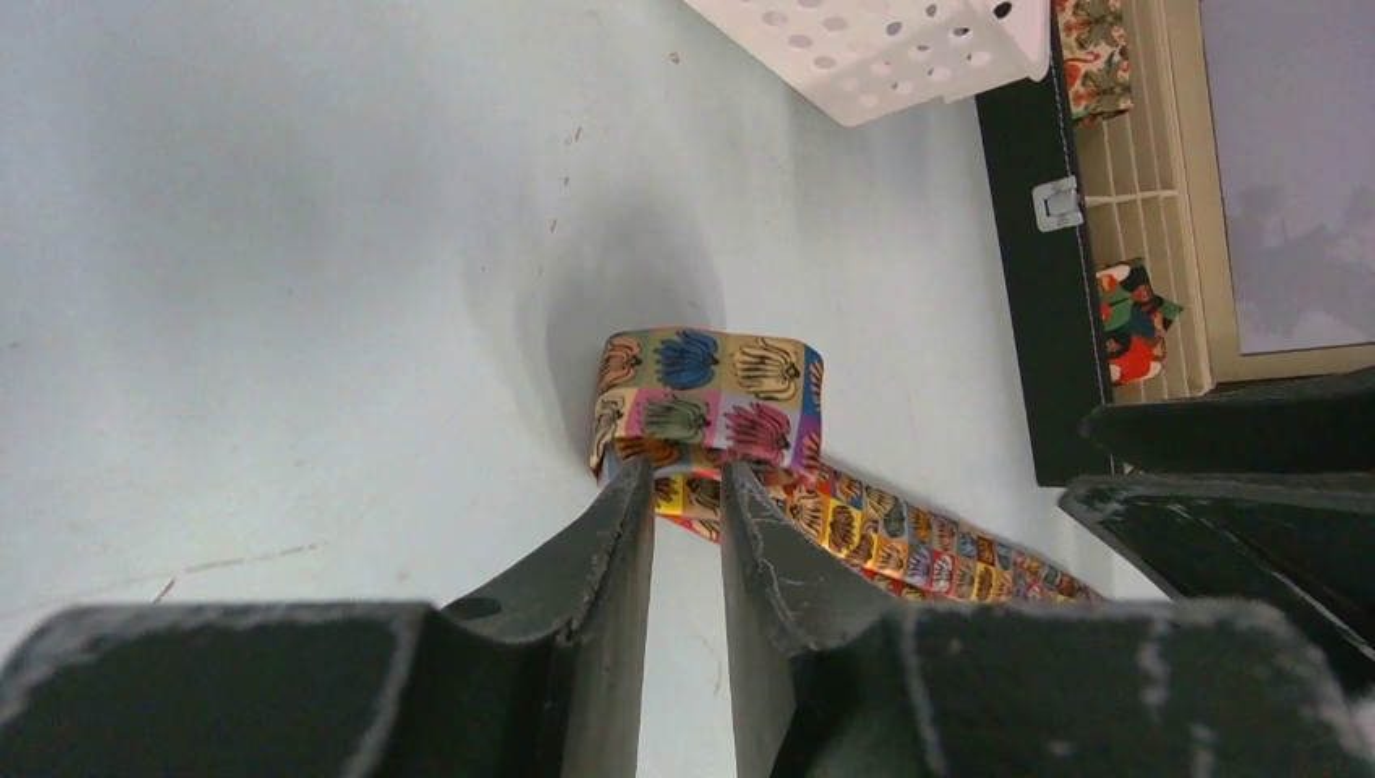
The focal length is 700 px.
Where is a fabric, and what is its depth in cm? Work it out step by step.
Location: (1100, 57)
Edges: (1065, 63), (1127, 54)
Size in pixels = √((1127 - 1065)² + (63 - 54)²) = 63 px
Real size ≈ 3.4 cm
Distance = focal length · real size / size in pixels = 700 · 3.4 / 63 = 37.8 cm
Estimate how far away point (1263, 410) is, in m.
0.227
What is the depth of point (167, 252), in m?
0.140
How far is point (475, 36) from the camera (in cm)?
19.1
